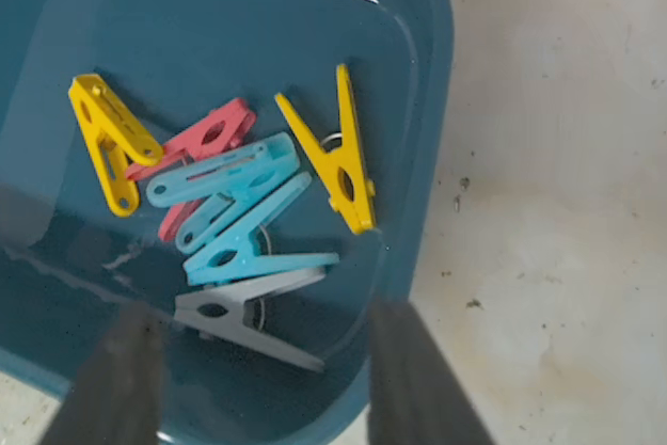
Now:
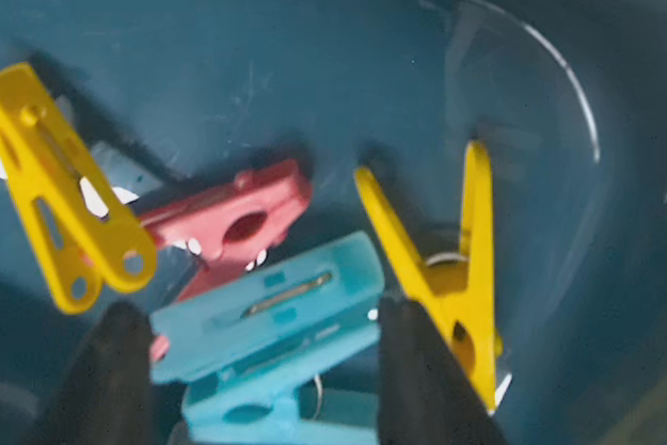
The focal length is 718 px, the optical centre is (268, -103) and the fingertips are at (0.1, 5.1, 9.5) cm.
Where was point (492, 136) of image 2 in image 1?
[354, 64]
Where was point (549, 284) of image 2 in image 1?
[396, 144]
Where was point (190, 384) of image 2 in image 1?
[189, 252]
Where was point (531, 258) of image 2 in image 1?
[387, 133]
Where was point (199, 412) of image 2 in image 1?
[193, 264]
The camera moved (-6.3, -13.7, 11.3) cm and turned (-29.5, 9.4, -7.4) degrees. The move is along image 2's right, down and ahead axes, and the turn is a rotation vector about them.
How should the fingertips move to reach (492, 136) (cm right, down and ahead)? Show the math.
In image 1: (354, 64)
Lens distortion: small
Without the rotation = (354, 64) rotated by (29.5, -9.4, 7.4) degrees = (236, -312)
Disparity in y = -312 − 136 = -448 px
Pixels from centre = -312 − (-103) = -209 px
Depth = (focal length × move down − pixels from centre × move ahead) / disparity = (718 × (-13.7) − (-209) × 11.3) / (-448) = (-9836.6 − (-2361.7)) / (-448) = -7474.9 / (-448) = 16.7 cm
Right of the camera ≈ 5.2 cm
Down from the camera ≈ 5.2 cm
From the fingertips = (right, down, depth) − fingertips = (5.2, 5.2, 16.7) − (0.1, 5.1, 9.5) = (5.1, 0.1, 7.2) cm
Would the fingertips close on that exact spot? no
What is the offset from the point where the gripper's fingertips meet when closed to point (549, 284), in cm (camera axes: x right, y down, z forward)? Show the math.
In image 1: (396, 144)
Lens distortion: small
Without the rotation = (396, 144) rotated by (29.5, -9.4, 7.4) degrees = (264, -231)
Disparity in y = -231 − 284 = -515 px
Pixels from centre = -231 − (-103) = -128 px
Depth = (focal length × move down − pixels from centre × move ahead) / disparity = (718 × (-13.7) − (-128) × 11.3) / (-515) = (-9836.6 − (-1446.4)) / (-515) = -8390.2 / (-515) = 16.3 cm
Right of the camera ≈ 6.4 cm
Down from the camera ≈ 8.2 cm
From the fingertips = (right, down, depth) − fingertips = (6.4, 8.2, 16.3) − (0.1, 5.1, 9.5) = (6.3, 3.1, 6.8) cm
Would the fingertips close on that exact spot? no
